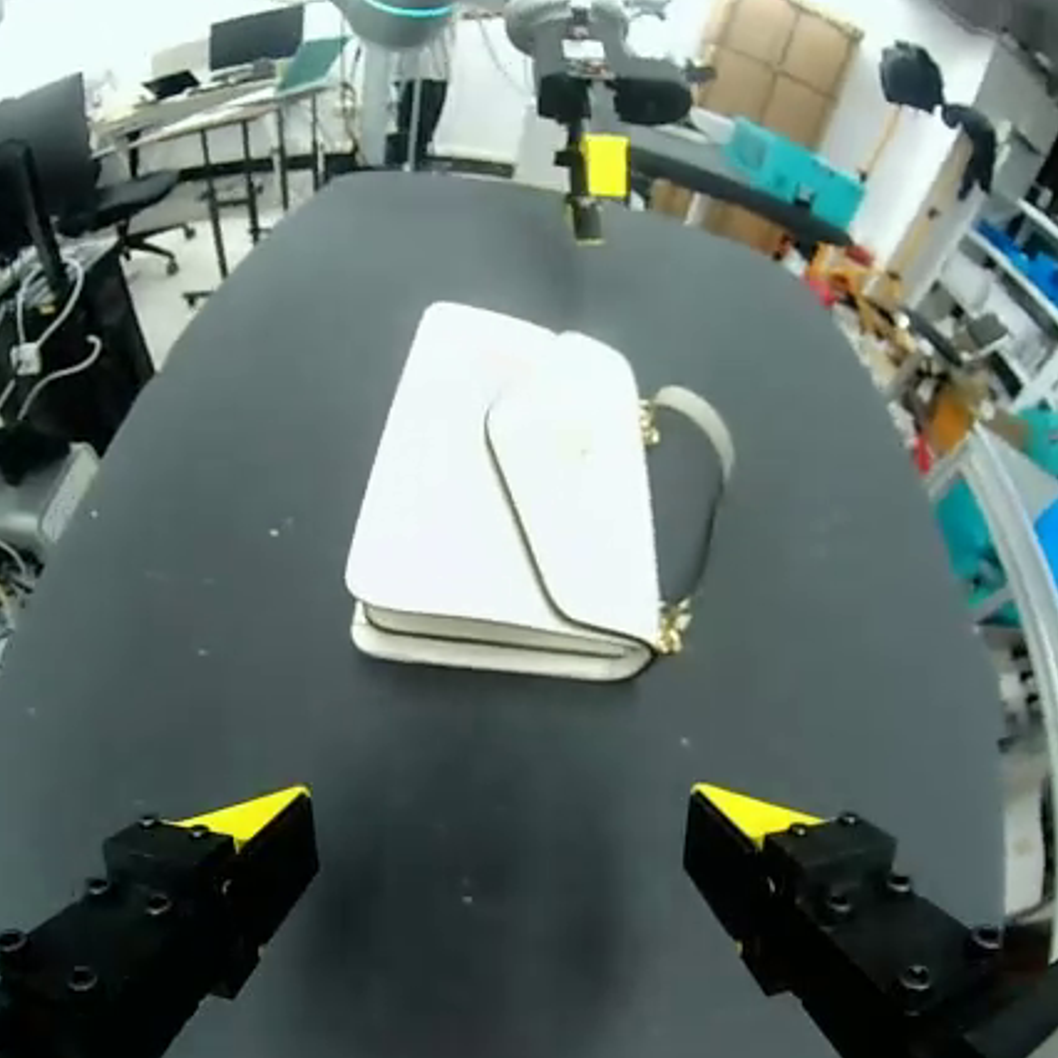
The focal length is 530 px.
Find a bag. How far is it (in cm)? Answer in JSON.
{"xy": [502, 547], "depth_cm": 21.0}
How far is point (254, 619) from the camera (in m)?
0.24
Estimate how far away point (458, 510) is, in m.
0.21
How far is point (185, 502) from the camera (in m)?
0.26
